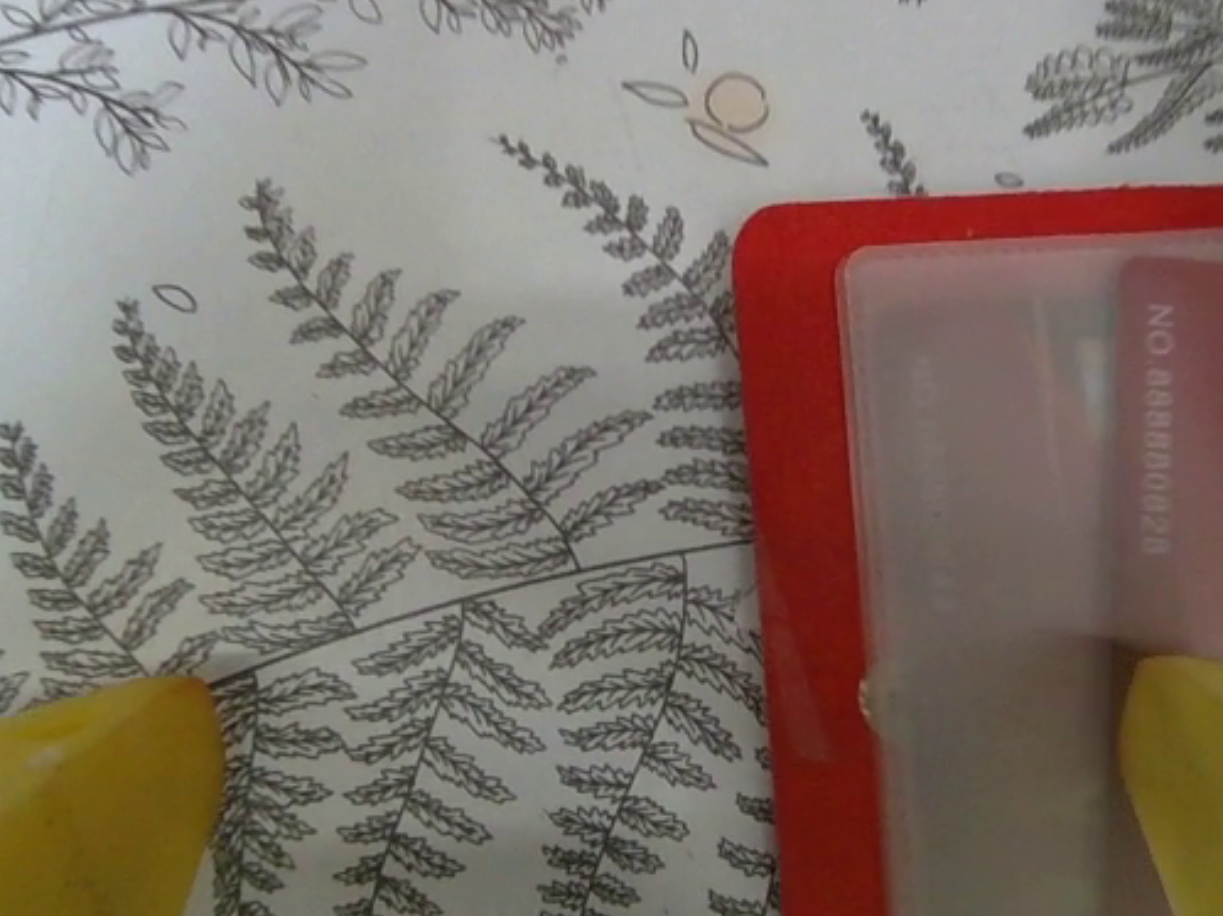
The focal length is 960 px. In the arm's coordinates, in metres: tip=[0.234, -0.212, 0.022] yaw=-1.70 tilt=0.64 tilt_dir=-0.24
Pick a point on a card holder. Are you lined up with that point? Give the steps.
Card holder: at (804, 588)
Spot straight below the gripper: (662, 699)
Error right in the picture ~ 0.016 m
Error up in the picture ~ 0.012 m
Picture right, in the arm's axes = (cos(yaw), sin(yaw)) = (cos(-1.70), sin(-1.70)) = (-0.129, -0.992)
Picture up, in the arm's axes = (-sin(yaw), cos(yaw)) = (0.992, -0.129)
Move = error right * picture right + error up * picture up = 0.016 * (-0.129, -0.992) + 0.012 * (0.992, -0.129) = (0.010, -0.017) m
Goal = tip + move = (0.234, -0.212) + (0.010, -0.017) = (0.244, -0.229) m
Distance to move = sqrt(0.010**2 + (-0.017)**2) = 0.01972 m
Lined up (within 0.02 m)? 0.01972 < 0.02, so yes
